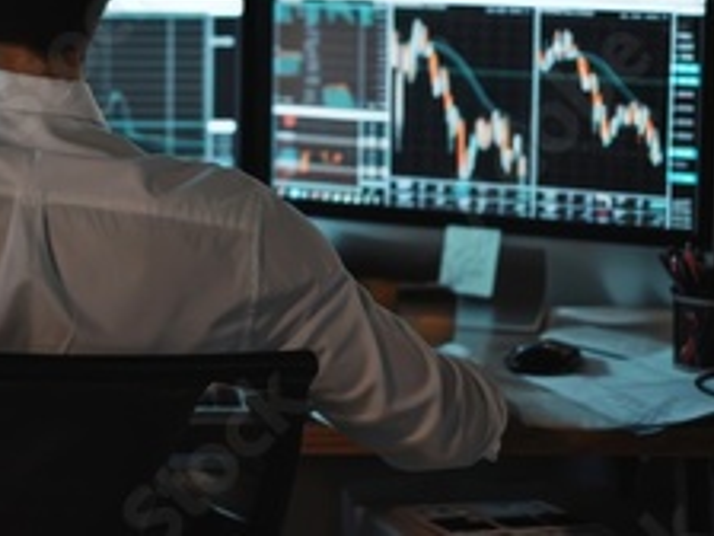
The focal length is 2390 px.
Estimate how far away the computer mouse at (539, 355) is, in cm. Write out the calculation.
Edges: (504, 358), (583, 359)
Actual span ≈ 9.9 cm
Span in pixels = sqrt((583 - 504)^2 + (359 - 358)^2) = 79 px
Distance = focal length * actual span / span in pixels = 2390 * 9.9 / 79 = 299.5 cm
